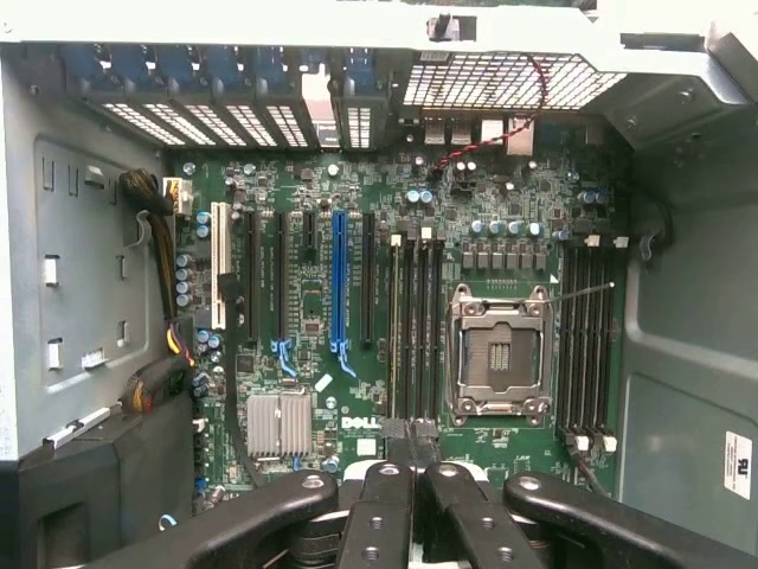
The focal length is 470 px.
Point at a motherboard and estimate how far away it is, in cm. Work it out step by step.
Pixel: (415, 291)
Opposite edges: (184, 313), (621, 303)
Apparent size = sqrt((621 - 184)^2 + (313 - 303)^2) = 437 px
Actual size: about 31.5 cm
Depth = focal length * actual size / apparent size = 470 * 31.5 / 437 = 33.9 cm
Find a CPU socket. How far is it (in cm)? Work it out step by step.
Pixel: (499, 358)
Opposite edges: (497, 414), (500, 299)
Apparent size = sqrt((500 - 497)^2 + (414 - 299)^2) = 115 px
Actual size: about 8.3 cm
Depth = focal length * actual size / apparent size = 470 * 8.3 / 115 = 33.9 cm
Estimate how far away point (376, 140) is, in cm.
29.8
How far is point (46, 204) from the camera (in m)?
0.205
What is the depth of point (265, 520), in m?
0.087
